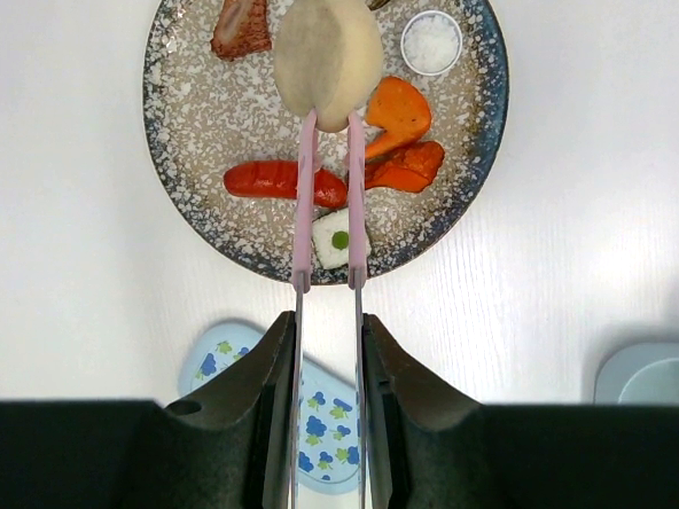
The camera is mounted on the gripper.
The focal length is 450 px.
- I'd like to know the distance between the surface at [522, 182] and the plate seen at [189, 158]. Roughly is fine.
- Roughly 26 cm in a straight line.
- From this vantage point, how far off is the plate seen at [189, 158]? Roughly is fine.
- Estimated at 36 cm.
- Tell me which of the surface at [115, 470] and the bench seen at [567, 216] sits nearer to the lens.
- The surface at [115, 470], I think.
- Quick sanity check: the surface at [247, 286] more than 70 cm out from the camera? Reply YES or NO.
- NO.
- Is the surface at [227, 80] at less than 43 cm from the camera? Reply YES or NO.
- YES.
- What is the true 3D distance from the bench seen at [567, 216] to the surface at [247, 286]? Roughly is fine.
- My estimate is 26 cm.
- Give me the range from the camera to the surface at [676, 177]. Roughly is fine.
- 33 cm, roughly.
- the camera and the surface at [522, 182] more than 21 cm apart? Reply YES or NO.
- YES.
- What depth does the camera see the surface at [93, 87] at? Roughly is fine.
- I'd say 36 cm.
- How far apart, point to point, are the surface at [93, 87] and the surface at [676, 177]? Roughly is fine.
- I get 46 cm.
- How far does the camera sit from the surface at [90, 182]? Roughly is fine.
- Roughly 37 cm.
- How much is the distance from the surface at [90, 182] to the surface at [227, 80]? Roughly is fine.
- Just about 15 cm.
